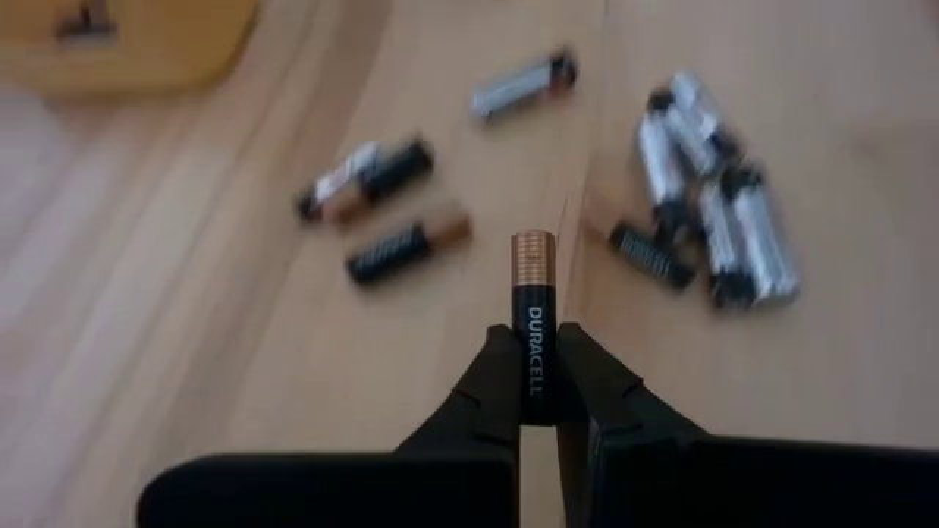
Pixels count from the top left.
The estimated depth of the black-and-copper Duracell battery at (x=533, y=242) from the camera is 10.4 cm.
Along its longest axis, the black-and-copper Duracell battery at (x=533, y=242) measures 4.1 cm.
